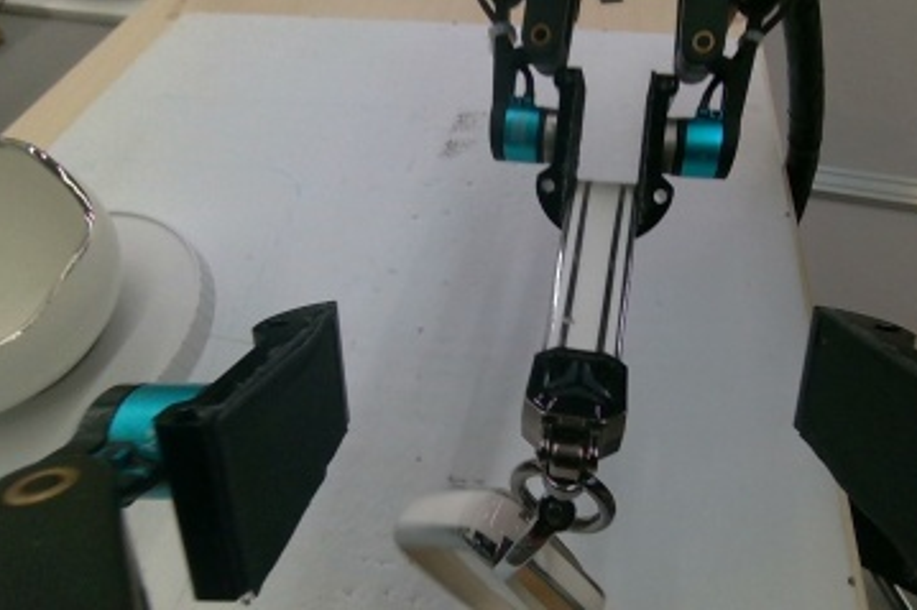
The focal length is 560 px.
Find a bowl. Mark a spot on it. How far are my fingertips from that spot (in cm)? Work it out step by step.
Where the fingertips would meet: pixel (563, 340), depth: about 11.4 cm
Bowl: pixel (47, 253), depth: about 27.4 cm
Ahead = object depth - fingertip depth = 27.4 - 11.4 = 16.0 cm
Right of the fingertips: about -24.4 cm
Down from the fingertips: about -3.2 cm
Straight-line distance = sqrt(ahead^2 + right^2 + down^2) = sqrt(16.0^2 + (-24.4)^2 + (-3.2)^2) = 29.4 cm
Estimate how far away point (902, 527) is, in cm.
7.4
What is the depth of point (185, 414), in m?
0.065
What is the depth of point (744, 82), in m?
0.137
